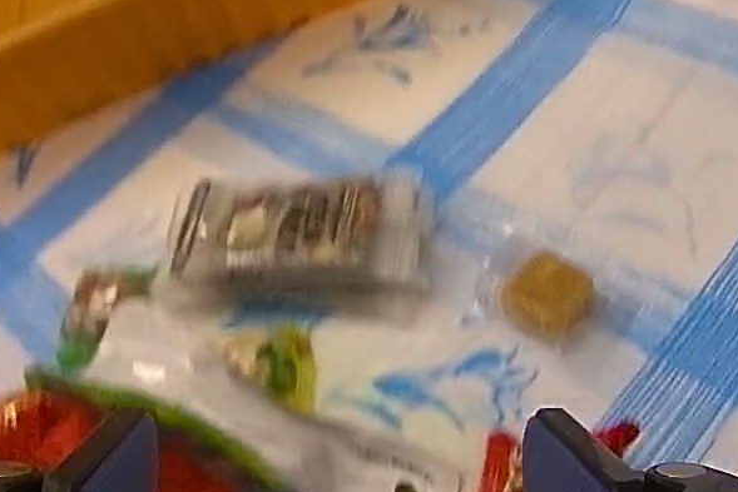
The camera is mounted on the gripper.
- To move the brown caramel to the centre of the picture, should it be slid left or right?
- left
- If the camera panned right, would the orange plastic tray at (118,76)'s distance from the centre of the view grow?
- yes
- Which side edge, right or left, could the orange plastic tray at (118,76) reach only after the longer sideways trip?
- right
